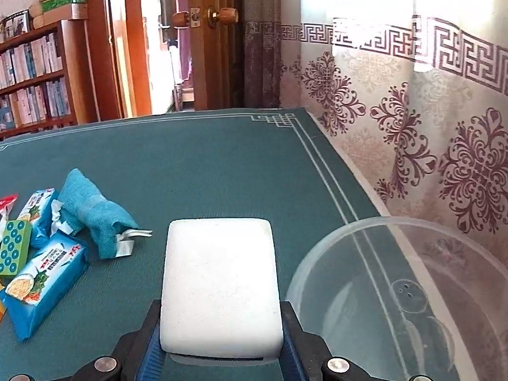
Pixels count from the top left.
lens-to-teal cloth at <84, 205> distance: 10.4 in.
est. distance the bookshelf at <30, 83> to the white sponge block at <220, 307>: 66.8 in.
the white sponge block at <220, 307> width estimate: 1.7 in.
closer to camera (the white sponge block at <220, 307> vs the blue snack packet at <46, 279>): The white sponge block.
